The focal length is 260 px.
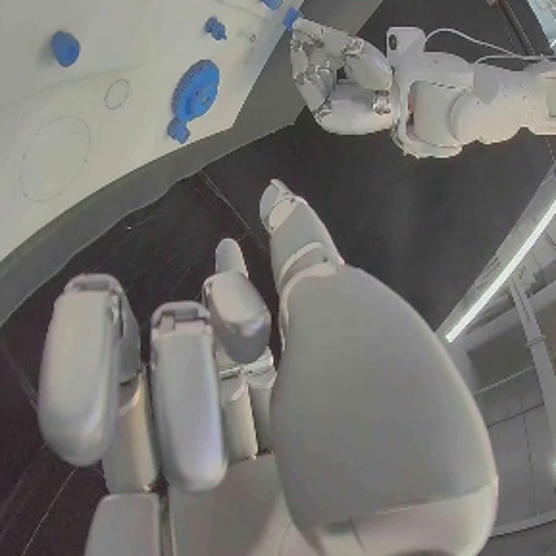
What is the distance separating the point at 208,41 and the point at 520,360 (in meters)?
3.23

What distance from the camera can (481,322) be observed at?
2.37m

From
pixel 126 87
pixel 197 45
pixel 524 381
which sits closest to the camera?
pixel 126 87

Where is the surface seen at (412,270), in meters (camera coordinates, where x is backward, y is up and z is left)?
(-1.183, 0.037, -0.670)

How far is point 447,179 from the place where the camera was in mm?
1015

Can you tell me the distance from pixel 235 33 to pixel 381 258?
110.9 cm

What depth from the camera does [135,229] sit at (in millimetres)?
785

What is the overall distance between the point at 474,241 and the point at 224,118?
128.3 cm

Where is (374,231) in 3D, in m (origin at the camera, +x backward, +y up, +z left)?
(-1.153, 0.178, -0.447)

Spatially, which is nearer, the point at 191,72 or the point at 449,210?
the point at 191,72

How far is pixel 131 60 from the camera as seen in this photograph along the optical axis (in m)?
0.15

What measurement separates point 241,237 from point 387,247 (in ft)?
2.26

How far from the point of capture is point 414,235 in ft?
3.70

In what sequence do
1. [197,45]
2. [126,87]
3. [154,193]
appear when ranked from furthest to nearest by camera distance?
[154,193] → [197,45] → [126,87]

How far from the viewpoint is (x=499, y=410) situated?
6.554ft

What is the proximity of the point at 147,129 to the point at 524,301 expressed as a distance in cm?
313.4

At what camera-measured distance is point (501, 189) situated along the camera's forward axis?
0.97 meters

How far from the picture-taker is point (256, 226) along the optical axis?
99.8cm

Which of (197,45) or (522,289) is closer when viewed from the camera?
(197,45)

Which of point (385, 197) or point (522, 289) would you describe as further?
point (522, 289)

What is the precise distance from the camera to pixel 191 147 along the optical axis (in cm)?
36.1

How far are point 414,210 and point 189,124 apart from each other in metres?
1.08

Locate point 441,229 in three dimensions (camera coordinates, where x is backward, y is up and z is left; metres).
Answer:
(-1.093, 0.198, -0.787)
